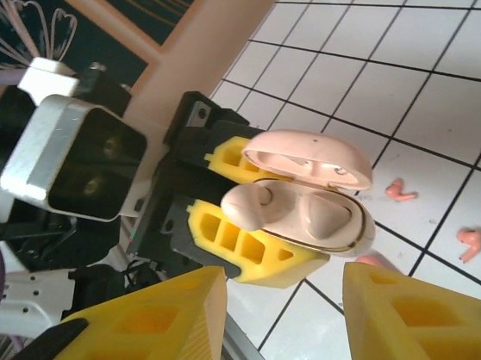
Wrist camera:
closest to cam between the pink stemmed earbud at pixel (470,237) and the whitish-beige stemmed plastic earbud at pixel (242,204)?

the whitish-beige stemmed plastic earbud

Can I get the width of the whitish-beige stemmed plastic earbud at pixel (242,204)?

1.5cm

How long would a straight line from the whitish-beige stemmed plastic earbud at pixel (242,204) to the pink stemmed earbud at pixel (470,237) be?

27.8cm

